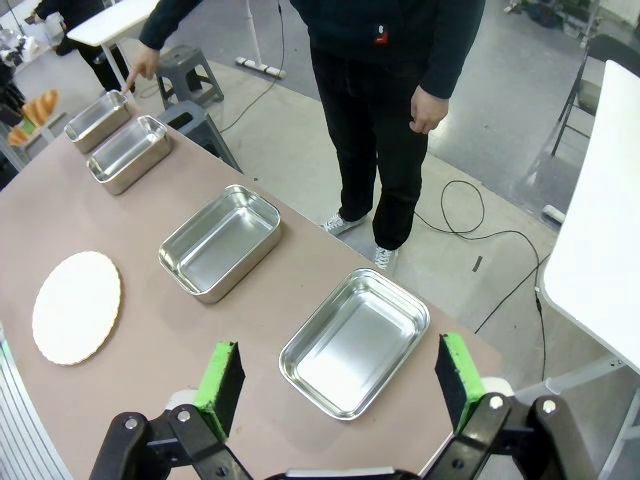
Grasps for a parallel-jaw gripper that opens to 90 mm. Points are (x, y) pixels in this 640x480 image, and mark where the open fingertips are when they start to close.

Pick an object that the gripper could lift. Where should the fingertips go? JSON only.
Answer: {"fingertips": [[243, 253], [257, 280]]}

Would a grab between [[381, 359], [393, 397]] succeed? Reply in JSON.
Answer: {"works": true}

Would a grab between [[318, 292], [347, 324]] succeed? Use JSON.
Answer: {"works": true}

